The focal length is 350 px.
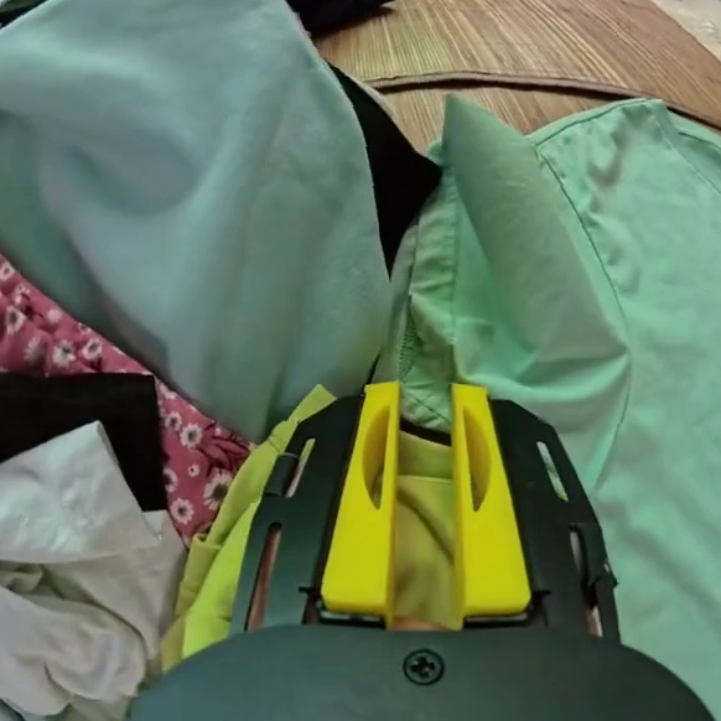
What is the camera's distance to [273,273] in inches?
6.37

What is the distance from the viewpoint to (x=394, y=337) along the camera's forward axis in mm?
215

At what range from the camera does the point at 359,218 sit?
18.4 cm

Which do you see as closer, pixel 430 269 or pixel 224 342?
pixel 224 342

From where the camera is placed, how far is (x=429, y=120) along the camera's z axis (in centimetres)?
26.2

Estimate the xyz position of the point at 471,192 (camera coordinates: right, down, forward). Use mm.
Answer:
(74, -121, 223)

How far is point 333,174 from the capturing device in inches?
6.81

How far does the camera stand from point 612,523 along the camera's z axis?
0.17 metres

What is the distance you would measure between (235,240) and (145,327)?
0.179 feet

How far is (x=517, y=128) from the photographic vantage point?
0.826ft

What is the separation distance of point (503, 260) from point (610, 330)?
0.08m

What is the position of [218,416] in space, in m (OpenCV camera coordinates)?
(-0.068, 0.025, 0.159)

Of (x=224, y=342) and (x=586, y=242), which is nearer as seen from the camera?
(x=224, y=342)

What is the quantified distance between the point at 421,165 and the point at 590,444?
8.65 inches

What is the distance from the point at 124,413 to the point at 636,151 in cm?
41.8

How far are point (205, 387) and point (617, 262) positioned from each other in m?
0.27

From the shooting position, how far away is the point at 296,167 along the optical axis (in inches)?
6.35

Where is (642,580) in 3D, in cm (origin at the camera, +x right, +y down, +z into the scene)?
(18.4, 14.6, 15.0)

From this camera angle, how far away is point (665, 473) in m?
0.16

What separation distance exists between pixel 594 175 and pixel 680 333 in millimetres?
145
